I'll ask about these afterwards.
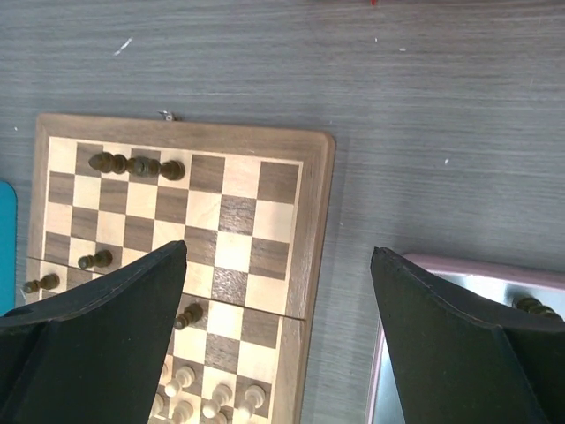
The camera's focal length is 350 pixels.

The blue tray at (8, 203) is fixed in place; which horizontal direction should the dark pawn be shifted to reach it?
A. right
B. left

B

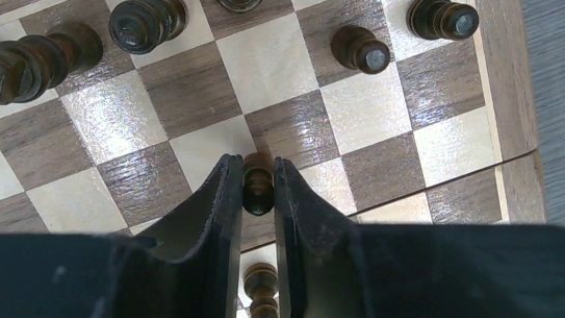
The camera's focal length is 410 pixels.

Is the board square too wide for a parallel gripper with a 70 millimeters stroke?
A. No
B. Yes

A

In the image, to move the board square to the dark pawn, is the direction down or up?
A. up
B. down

B

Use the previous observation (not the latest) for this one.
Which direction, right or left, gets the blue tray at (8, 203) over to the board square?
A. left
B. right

B

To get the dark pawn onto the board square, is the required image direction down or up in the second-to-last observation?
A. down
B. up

B

